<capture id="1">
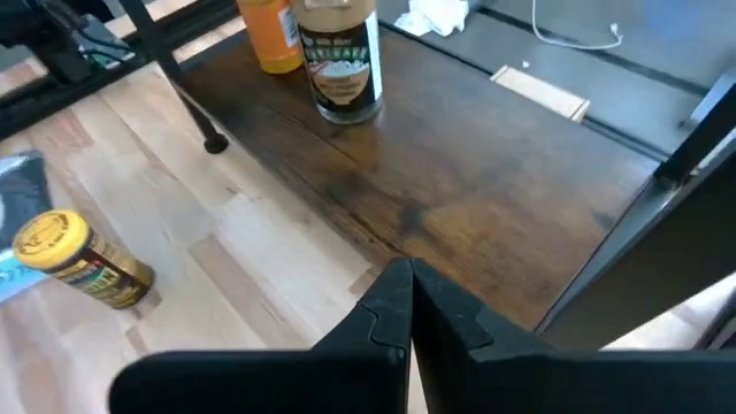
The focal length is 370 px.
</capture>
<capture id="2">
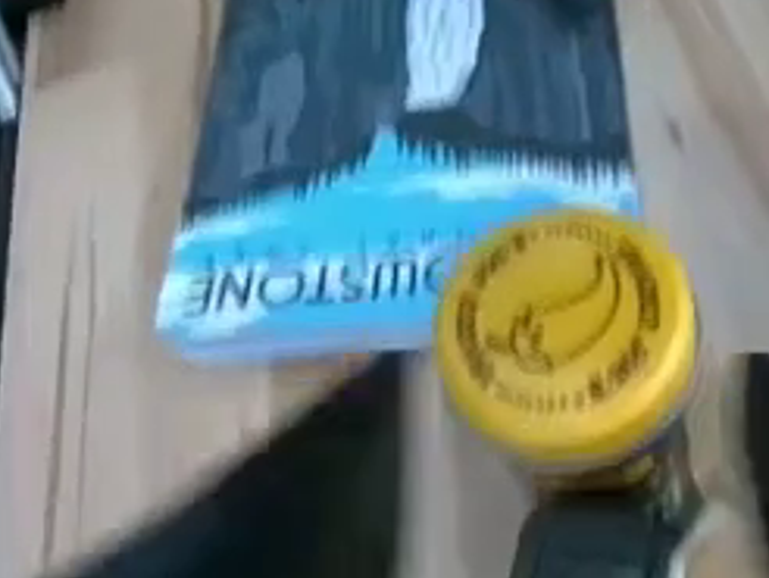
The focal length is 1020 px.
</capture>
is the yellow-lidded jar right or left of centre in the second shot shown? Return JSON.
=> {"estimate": "right"}
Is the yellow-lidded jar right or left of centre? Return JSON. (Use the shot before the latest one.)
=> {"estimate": "left"}
